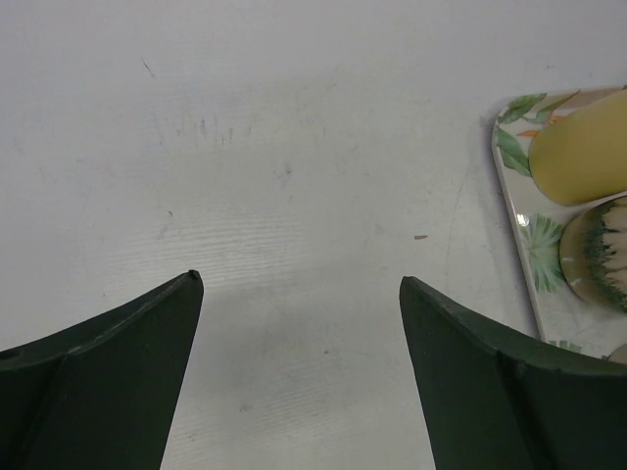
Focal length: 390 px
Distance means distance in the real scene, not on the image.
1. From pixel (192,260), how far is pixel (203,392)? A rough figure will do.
10 cm.
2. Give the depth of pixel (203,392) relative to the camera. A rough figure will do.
28 cm.
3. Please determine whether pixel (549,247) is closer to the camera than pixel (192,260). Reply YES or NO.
NO.
